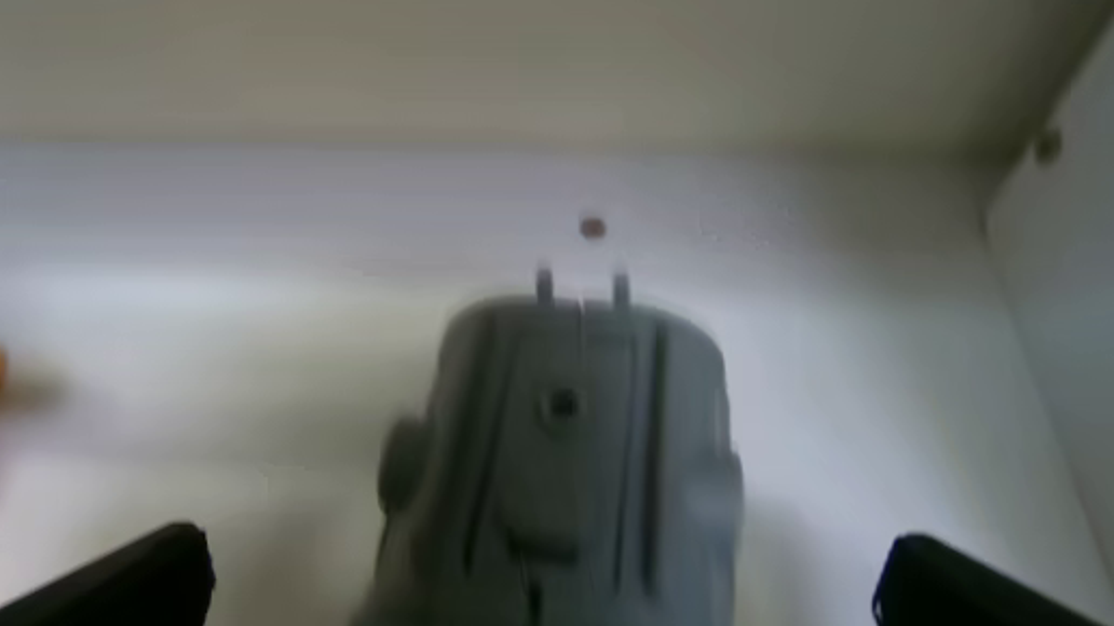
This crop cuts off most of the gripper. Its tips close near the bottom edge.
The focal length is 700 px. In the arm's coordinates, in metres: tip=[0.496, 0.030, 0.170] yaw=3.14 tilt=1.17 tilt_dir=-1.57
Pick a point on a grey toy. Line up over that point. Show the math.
Grey toy: pixel (564, 406)
Going straight down, the gripper lands at: (504, 623)
Error right in the image ≈ 0.008 m
Error up in the image ≈ 0.016 m
Image right, in the arm's axes = (cos(yaw), sin(yaw)) = (cos(3.14), sin(3.14)) = (-1.000, 0.002)
Image up, in the arm's axes = (-sin(yaw), cos(yaw)) = (-0.002, -1.000)
Move = error right · image right + error up · image up = 0.008 · (-1.000, 0.002) + 0.016 · (-0.002, -1.000) = (-0.008, -0.016) m
New position = tip + move = (0.496, 0.030) + (-0.008, -0.016) = (0.488, 0.014) m
Distance to move = √((-0.008)² + (-0.016)²) = 0.018 m
Already lined up (within 0.02 m)? 0.018 < 0.02, so yes
